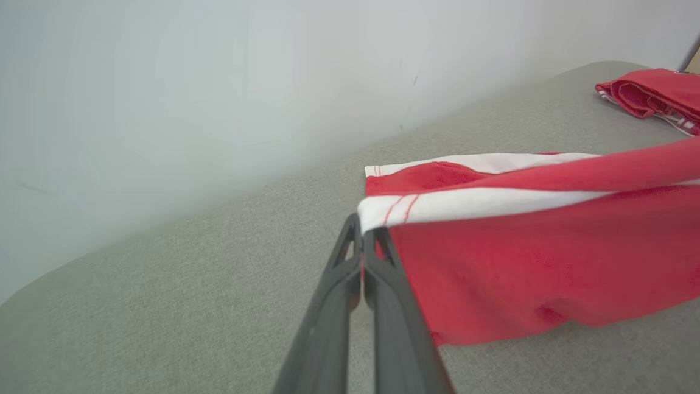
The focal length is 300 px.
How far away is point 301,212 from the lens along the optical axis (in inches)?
11.94

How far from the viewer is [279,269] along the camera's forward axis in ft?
0.835

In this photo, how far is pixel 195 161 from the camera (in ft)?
1.408

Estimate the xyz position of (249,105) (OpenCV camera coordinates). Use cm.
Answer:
(-14.0, -12.8, 41.4)

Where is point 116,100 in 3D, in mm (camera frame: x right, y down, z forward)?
(-271, -112, 339)

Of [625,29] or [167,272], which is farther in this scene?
[625,29]

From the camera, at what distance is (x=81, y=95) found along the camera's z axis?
321mm

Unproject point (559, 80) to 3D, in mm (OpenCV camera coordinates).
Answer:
(353, -196, 476)

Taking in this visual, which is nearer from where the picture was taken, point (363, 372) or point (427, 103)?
point (363, 372)

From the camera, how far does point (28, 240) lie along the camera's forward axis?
1.274ft

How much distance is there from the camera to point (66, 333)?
0.242 meters

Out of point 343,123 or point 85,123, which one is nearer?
point 85,123

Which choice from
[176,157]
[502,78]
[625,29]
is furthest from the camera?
[625,29]

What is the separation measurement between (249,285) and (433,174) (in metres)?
0.203

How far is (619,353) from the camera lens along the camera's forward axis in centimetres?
18.5

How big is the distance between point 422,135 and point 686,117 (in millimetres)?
323

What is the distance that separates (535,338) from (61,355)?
1.172ft

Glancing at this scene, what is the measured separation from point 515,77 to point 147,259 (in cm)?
73.1

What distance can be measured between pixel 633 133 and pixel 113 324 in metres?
0.578

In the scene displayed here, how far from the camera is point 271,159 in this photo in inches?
19.03

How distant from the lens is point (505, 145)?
34.6 cm

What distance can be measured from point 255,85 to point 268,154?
112mm

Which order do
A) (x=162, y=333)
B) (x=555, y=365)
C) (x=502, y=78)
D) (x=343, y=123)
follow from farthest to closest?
(x=502, y=78), (x=343, y=123), (x=162, y=333), (x=555, y=365)
